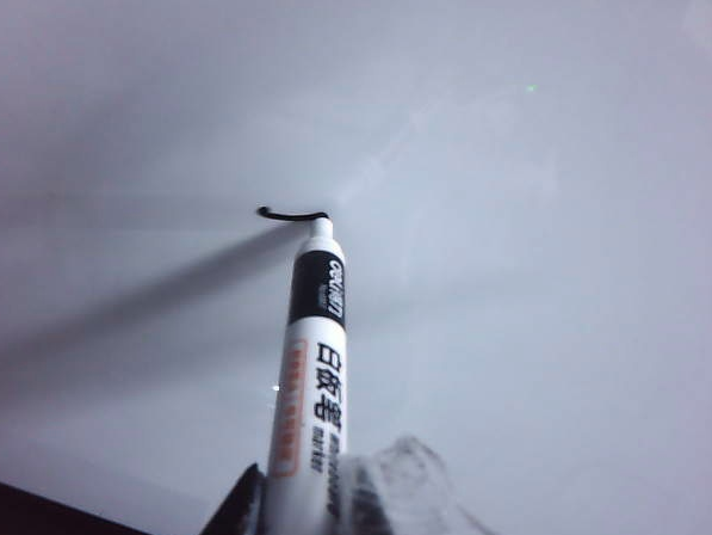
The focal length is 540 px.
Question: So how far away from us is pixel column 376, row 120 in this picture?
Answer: about 155 mm

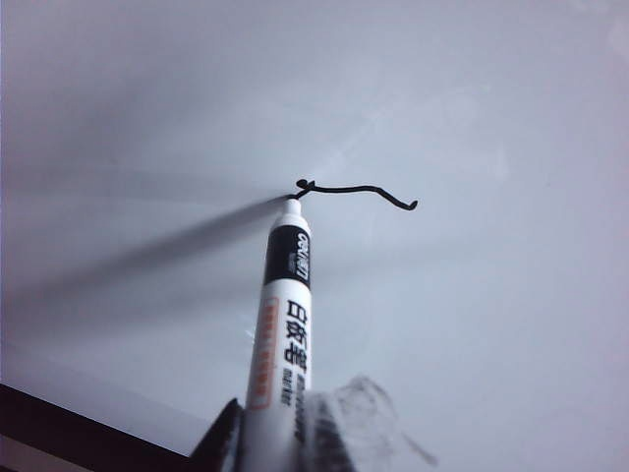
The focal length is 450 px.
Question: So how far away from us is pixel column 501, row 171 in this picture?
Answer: about 152 mm

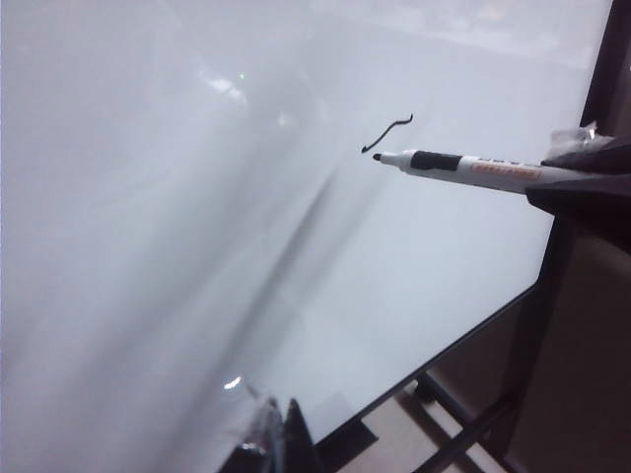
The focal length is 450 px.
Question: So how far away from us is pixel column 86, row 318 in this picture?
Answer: about 250 mm

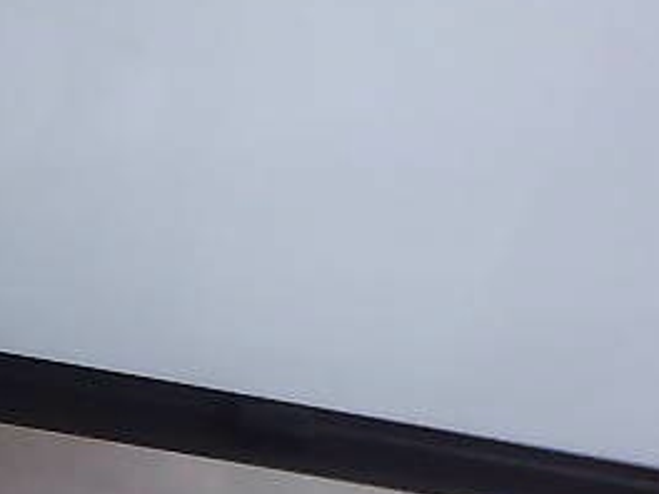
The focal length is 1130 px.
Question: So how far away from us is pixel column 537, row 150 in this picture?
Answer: about 438 mm

